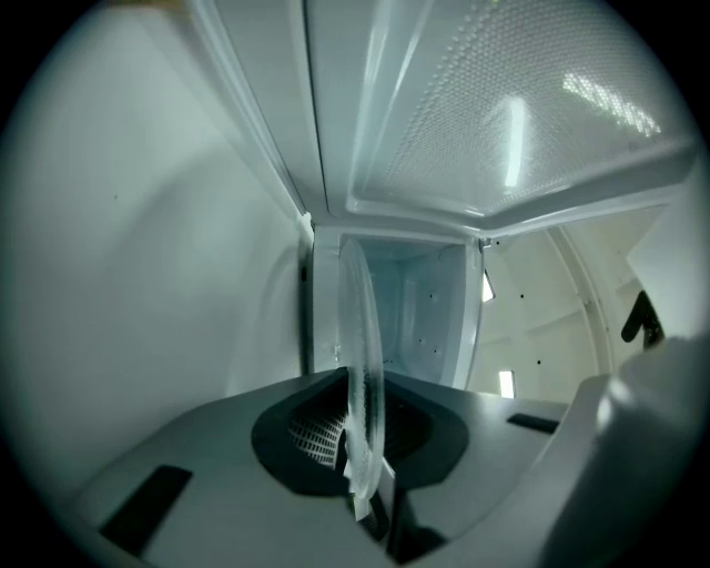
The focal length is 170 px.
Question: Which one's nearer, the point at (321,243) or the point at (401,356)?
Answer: the point at (321,243)

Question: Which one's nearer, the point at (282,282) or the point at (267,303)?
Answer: the point at (267,303)

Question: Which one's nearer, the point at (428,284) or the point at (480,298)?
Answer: the point at (480,298)

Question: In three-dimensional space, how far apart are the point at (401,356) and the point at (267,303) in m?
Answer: 0.399 metres

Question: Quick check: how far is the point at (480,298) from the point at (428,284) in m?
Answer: 0.126 metres

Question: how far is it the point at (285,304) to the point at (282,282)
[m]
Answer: 0.024 metres

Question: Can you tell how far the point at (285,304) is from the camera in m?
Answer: 0.156 metres

